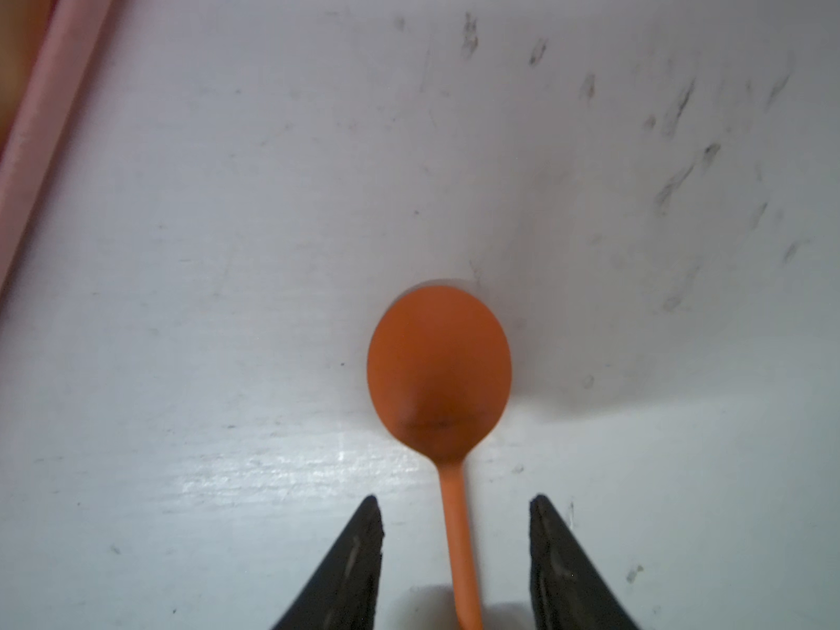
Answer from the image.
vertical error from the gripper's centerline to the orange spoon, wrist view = 0.035 metres up
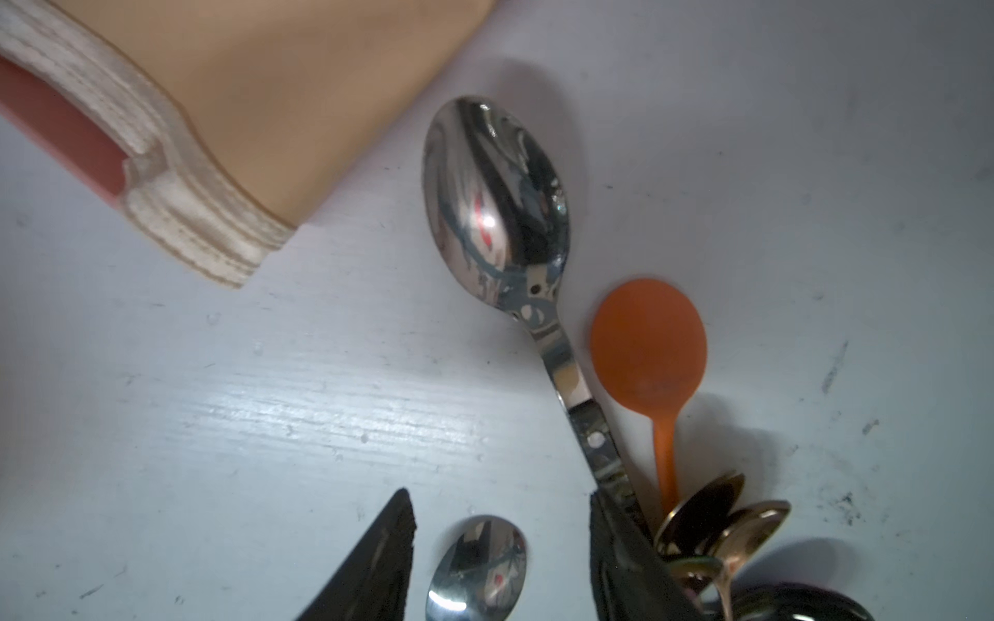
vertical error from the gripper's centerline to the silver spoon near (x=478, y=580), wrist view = 0.070 metres down
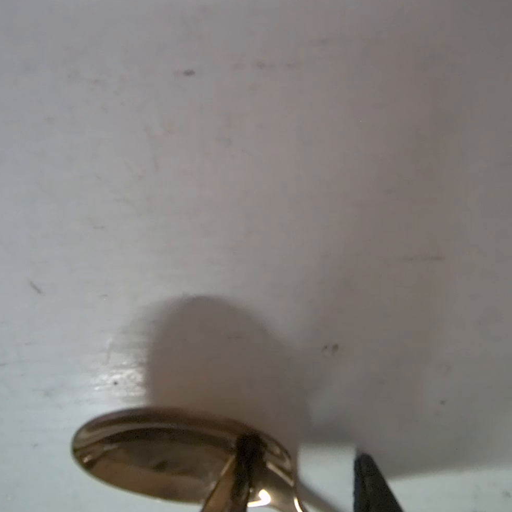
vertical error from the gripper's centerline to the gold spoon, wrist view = 0.007 metres up
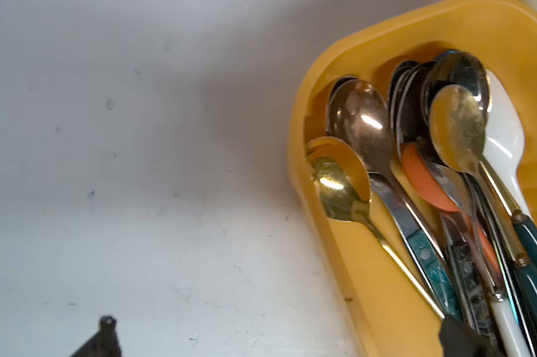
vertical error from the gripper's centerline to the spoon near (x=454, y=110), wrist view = 0.016 metres up
